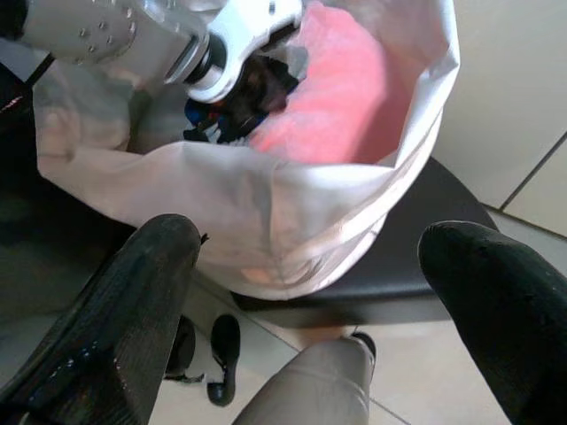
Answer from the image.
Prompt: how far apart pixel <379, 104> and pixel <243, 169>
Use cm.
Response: 21.2

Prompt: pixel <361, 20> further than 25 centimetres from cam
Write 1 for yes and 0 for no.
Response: 1

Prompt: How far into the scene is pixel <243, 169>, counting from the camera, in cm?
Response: 25.6

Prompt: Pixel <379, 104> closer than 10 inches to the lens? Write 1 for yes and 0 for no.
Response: 0

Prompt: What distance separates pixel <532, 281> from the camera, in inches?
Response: 2.5

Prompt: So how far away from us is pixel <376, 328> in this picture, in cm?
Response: 73.5

